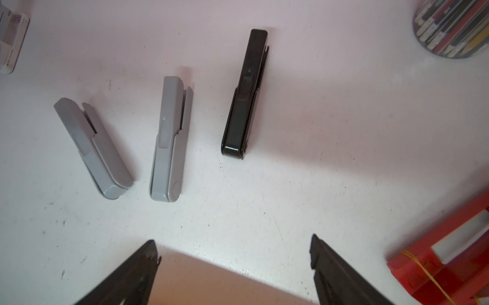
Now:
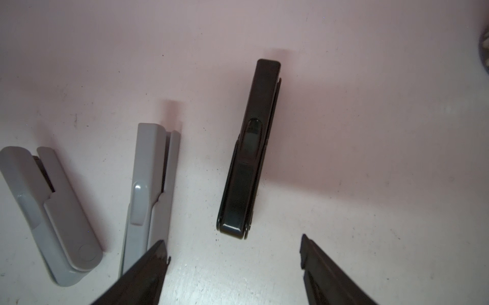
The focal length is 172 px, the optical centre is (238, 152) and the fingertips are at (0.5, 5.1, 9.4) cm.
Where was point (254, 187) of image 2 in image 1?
[248, 119]
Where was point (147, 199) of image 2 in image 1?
[171, 129]
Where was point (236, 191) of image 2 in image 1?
[235, 120]
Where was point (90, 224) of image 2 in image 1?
[122, 160]
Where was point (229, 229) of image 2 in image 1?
[230, 150]
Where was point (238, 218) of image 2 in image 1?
[237, 141]
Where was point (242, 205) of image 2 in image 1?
[239, 130]
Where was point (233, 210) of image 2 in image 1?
[234, 135]
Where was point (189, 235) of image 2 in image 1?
[200, 165]
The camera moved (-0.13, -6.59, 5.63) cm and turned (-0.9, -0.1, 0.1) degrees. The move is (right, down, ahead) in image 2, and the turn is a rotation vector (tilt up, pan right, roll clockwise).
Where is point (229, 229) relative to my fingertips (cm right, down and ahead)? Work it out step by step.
Same point in image 1: (230, 150)
Lens distortion: small, but non-square pixels can throw off triangulation
Depth ≈ 13.9 cm
Right of the camera ≈ -0.7 cm
Down from the camera ≈ 5.8 cm
From the fingertips = (right, down, depth) - fingertips = (-0.7, 5.8, 13.9) - (0.5, 5.1, 9.4) = (-1.2, 0.7, 4.5) cm
If I closed now, would that point be between the fingertips? no
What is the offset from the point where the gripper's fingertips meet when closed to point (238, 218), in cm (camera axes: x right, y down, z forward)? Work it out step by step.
Same point in image 1: (237, 141)
Lens distortion: small
Without the rotation = (237, 141) rotated by (0.9, 0.1, -0.1) degrees = (237, 138)
Shift in y = 138 - 218 = -80 px
Pixels from centre = 138 - 152 = -14 px
Depth = (focal length · move down - pixels from centre · move ahead) / shift = (172 · (-6.59) - (-14) · 5.63) / (-80) = (-1133.48 - (-78.82)) / (-80) = -1054.66 / (-80) = 13.2 cm
Right of the camera ≈ 0.0 cm
Down from the camera ≈ 4.7 cm
From the fingertips = (right, down, depth) - fingertips = (0.0, 4.7, 13.2) - (0.5, 5.1, 9.4) = (-0.5, -0.4, 3.8) cm
If I closed now, would that point be between the fingertips? no
